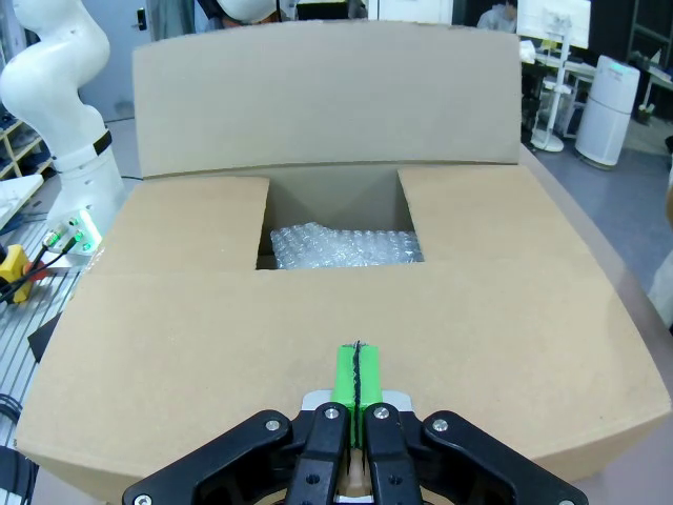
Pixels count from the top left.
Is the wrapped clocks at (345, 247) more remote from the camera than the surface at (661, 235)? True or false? false
